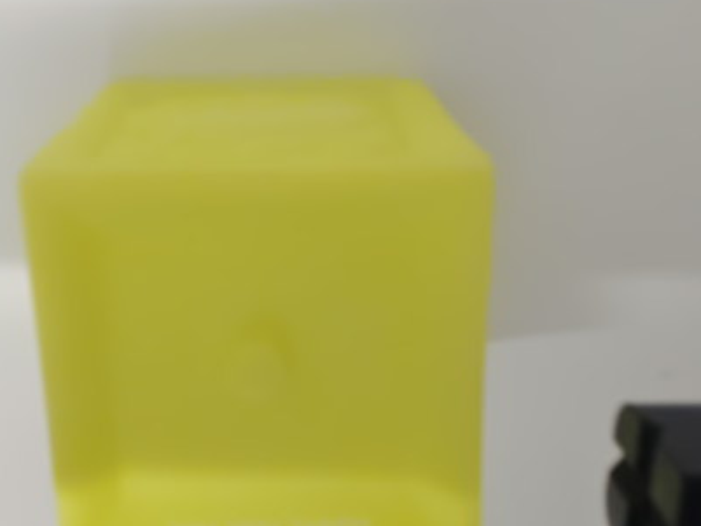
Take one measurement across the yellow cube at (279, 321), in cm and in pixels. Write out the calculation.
Physical span ≈ 5.3 cm
Edges: (39, 325), (483, 318)
Span in the image = √((483 − 39)² + (325 − 318)²) = 444 px
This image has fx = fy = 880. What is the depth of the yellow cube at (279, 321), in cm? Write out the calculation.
Distance from the camera = focal length × physical span / span in the image = 880 × 5.3 / 444 = 10.5 cm
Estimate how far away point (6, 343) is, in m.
0.161
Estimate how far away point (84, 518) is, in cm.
11.1
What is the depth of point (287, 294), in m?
0.104
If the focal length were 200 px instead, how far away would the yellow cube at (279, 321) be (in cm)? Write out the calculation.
Distance from the camera = focal length × physical span / span in the image = 200 × 5.3 / 444 = 2.4 cm
